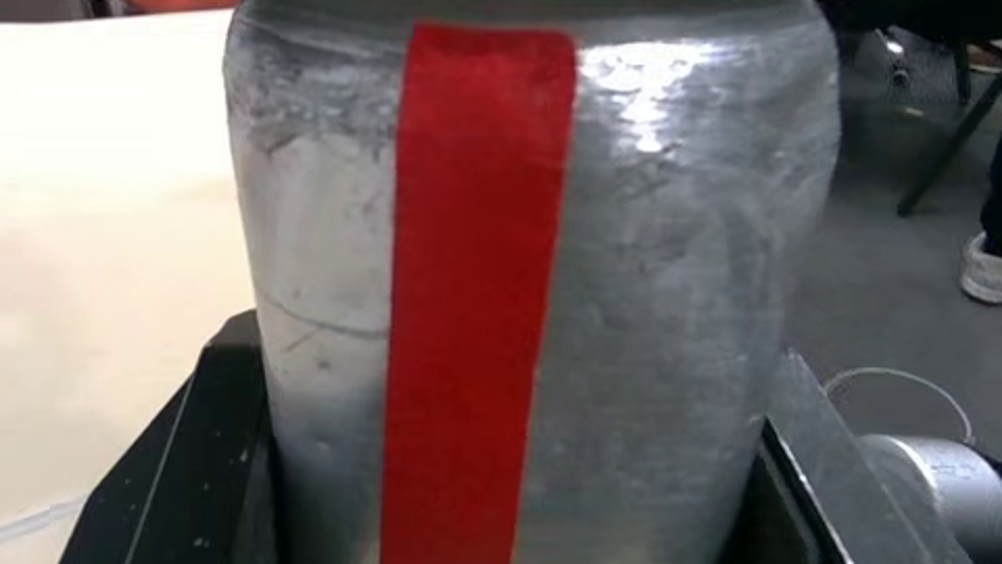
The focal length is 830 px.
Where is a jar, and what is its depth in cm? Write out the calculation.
Location: (522, 393)
Edge pixels: (243, 208), (779, 331)
Span in the image = √((779 − 243)² + (331 − 208)²) = 550 px
Actual span ≈ 4.0 cm
Distance = focal length × actual span / span in the image = 830 × 4.0 / 550 = 6.0 cm
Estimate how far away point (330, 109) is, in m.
0.06
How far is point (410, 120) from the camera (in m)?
0.05
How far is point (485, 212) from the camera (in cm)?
5.3
